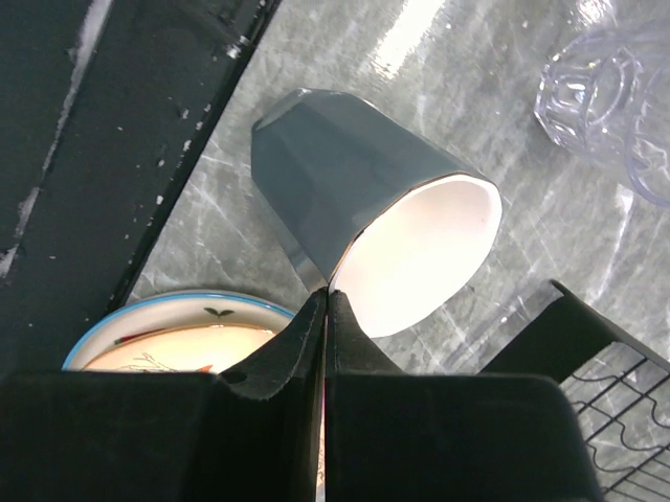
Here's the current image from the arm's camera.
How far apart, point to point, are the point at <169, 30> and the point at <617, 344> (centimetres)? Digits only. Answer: 41.1
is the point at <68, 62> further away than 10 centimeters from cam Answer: yes
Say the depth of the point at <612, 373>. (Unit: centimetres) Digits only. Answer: 37.6
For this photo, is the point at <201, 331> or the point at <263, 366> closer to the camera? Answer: point at <263, 366>
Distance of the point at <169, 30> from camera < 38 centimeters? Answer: yes
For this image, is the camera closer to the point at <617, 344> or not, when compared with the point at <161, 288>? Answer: no
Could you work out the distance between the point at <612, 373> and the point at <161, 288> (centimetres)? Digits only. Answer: 39.4
